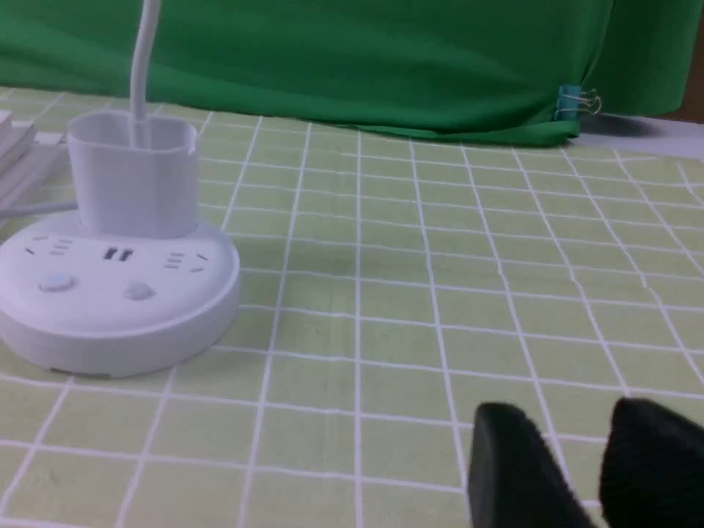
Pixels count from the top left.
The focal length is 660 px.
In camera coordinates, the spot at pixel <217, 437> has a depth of 304 millimeters.
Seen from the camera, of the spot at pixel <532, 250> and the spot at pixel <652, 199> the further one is the spot at pixel <652, 199>.
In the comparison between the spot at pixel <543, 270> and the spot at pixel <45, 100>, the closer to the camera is the spot at pixel <543, 270>.
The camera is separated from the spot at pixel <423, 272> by 442 millimeters.
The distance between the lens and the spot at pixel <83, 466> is 280 millimeters.
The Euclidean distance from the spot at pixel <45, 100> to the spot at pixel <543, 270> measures 449 millimeters.
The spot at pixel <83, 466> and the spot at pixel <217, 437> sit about 59 millimeters from each other.
